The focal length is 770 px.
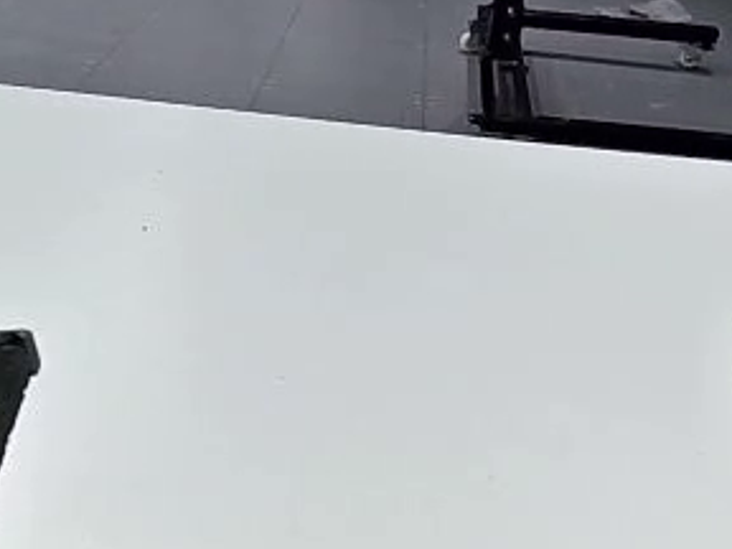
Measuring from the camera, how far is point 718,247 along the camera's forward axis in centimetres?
35.5

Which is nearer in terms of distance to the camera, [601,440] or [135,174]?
[601,440]

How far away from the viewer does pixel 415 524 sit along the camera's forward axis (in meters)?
0.222

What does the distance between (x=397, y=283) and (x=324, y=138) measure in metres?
0.132

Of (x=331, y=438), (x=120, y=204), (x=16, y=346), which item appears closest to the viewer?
(x=16, y=346)

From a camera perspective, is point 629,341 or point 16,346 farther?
point 629,341

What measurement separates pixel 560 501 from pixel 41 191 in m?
0.265

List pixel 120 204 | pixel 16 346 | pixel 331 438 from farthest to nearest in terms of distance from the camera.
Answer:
pixel 120 204
pixel 331 438
pixel 16 346

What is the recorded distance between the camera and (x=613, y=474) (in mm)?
243

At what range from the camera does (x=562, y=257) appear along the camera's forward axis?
34.0 centimetres

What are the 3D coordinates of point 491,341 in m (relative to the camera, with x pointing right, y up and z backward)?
(0.048, -0.026, -0.292)

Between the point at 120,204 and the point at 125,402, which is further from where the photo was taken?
the point at 120,204

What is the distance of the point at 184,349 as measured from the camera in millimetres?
276

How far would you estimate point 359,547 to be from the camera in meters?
0.215

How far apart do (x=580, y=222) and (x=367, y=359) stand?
0.145 m

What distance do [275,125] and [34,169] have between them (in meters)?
0.126

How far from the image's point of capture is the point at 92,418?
247 millimetres

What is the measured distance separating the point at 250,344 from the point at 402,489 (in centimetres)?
8.3

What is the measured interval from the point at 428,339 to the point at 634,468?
0.282 ft

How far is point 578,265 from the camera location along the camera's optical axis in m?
0.337

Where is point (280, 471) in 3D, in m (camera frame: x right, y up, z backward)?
(-0.026, -0.061, -0.235)

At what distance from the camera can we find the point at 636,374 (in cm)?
28.2

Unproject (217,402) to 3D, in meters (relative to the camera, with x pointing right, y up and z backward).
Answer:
(-0.050, -0.043, -0.256)
